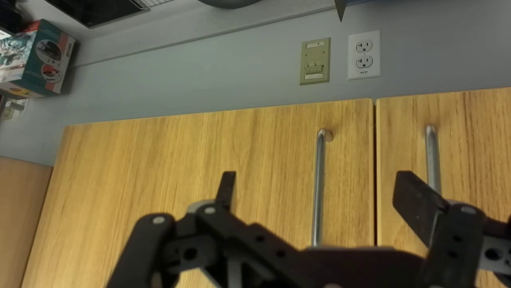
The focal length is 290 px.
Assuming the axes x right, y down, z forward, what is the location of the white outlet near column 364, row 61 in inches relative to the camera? (9.4, -7.2, 25.4)
